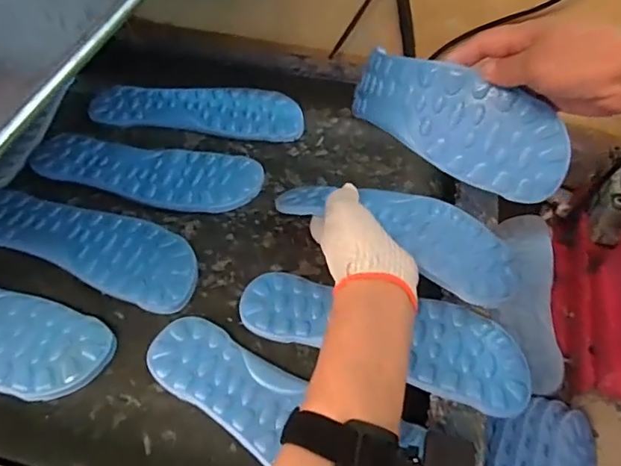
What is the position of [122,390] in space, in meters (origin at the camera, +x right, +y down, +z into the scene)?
(-0.153, 0.128, 0.428)

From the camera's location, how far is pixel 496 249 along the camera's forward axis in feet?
1.495

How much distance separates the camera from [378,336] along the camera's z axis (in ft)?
1.056

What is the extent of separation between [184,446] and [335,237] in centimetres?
19.9

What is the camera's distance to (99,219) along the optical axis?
20.82 inches

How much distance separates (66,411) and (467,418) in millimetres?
317

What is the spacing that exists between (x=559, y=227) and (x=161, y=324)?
47.6 centimetres

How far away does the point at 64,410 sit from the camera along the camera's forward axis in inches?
16.54

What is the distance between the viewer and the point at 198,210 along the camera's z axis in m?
0.537

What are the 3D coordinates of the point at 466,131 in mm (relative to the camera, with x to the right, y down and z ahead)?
(122, -79, 401)

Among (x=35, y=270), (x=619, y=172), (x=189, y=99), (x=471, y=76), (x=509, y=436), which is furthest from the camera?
(x=189, y=99)

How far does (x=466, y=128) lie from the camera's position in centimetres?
40.0

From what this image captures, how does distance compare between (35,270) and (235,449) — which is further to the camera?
(35,270)

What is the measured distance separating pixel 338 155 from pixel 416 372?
0.878ft

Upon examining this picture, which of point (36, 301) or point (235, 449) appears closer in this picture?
point (235, 449)

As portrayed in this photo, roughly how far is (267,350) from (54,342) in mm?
180

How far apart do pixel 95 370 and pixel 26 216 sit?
195mm

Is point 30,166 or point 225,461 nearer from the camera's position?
point 225,461

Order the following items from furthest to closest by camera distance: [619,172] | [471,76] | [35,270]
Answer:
[619,172]
[35,270]
[471,76]

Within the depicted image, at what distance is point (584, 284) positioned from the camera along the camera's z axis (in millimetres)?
546

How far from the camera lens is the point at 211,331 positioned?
45.0 cm

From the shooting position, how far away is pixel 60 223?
52.6 centimetres

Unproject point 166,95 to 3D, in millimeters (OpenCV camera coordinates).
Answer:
(-176, -168, 640)
